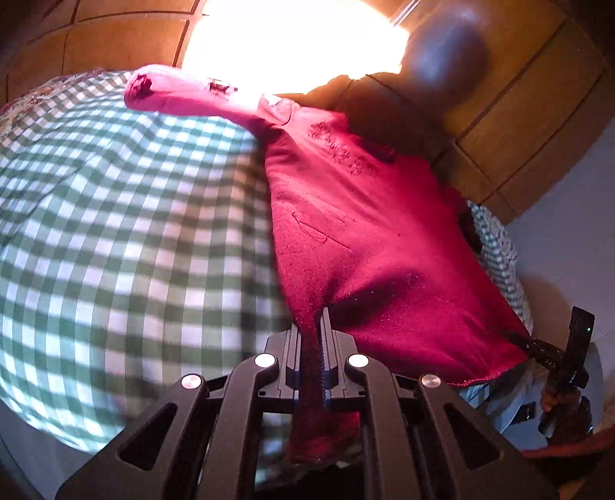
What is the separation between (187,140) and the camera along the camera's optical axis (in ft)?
0.737

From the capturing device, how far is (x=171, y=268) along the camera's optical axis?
0.485ft

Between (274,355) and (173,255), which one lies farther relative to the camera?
(173,255)

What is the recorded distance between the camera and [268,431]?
0.406 feet

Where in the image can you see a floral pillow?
(23, 100)

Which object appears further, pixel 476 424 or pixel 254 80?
pixel 254 80

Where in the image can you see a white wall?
(569, 239)

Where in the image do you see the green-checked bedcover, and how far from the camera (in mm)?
[115,231], 139 mm

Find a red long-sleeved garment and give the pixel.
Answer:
(365, 239)

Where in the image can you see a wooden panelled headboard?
(519, 115)

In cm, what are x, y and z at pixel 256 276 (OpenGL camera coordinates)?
(-3.9, -1.6, -18.3)

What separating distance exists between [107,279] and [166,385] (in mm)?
83

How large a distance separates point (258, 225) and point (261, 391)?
0.162 meters

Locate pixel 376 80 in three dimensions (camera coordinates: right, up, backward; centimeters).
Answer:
(16.4, 41.4, -42.9)

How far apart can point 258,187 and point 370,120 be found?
44.6 cm

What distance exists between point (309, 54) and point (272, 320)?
20.81 inches

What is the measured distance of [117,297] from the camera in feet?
0.389

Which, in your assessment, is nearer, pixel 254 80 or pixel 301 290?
pixel 301 290

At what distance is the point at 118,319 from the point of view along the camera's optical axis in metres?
0.112

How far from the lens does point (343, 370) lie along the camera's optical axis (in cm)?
7.9

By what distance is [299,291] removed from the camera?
5.32 inches

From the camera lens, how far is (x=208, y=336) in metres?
0.138
